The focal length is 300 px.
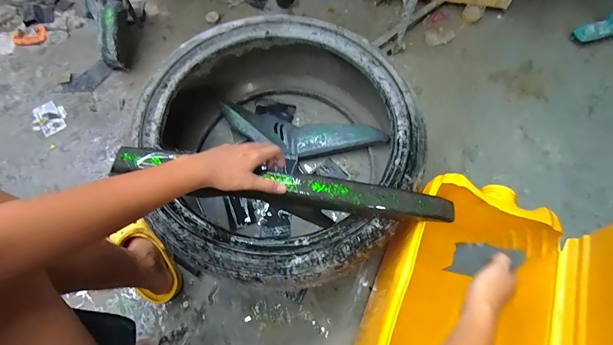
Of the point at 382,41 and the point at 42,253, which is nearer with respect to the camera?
the point at 42,253

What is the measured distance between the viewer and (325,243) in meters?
0.494

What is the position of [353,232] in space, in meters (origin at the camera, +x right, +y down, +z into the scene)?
(0.078, 0.100, 0.500)

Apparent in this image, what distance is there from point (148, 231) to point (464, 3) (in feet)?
3.837

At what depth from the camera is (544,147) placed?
827 millimetres

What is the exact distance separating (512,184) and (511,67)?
1.319ft

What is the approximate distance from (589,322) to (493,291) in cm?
16.2

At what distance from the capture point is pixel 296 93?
0.886 metres

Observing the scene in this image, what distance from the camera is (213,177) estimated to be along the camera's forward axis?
0.400 meters

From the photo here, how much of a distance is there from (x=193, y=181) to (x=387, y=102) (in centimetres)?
42.2

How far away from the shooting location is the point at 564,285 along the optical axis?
1.533ft

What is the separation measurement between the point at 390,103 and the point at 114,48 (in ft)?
2.482

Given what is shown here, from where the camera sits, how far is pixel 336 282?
685 millimetres

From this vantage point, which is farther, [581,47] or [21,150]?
[581,47]

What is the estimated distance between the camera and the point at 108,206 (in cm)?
32.8

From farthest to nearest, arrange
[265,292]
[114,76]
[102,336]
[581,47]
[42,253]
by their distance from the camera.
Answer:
[581,47]
[114,76]
[265,292]
[102,336]
[42,253]

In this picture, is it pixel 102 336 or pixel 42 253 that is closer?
pixel 42 253

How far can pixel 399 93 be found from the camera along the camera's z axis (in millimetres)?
617

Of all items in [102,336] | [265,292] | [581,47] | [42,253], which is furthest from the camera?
[581,47]

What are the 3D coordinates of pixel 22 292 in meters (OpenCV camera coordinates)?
(-0.286, 0.121, 0.301)

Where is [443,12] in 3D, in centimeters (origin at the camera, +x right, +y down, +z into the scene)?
(46.8, -54.4, 101.5)

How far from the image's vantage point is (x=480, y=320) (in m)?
0.357

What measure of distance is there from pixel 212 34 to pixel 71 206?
497 mm
